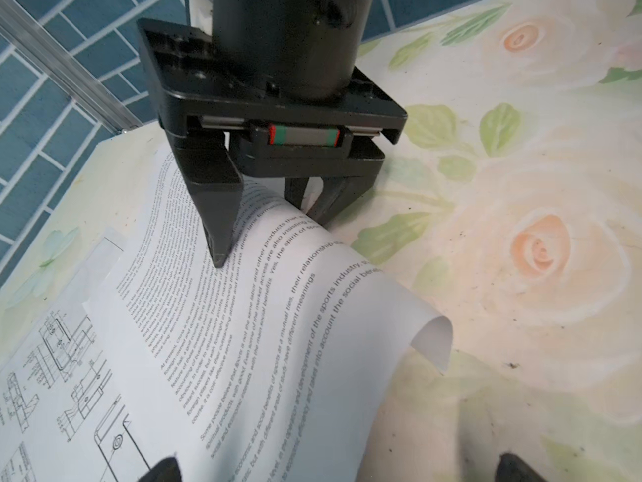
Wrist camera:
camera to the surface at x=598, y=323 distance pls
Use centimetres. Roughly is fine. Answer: 12
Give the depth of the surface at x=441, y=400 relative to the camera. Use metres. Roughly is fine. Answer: 0.13
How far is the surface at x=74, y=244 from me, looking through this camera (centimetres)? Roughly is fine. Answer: 39
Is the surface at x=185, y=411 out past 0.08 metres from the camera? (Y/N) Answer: Y
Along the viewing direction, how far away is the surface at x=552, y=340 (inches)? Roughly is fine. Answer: 5
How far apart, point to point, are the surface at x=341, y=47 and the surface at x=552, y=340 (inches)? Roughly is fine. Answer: 5
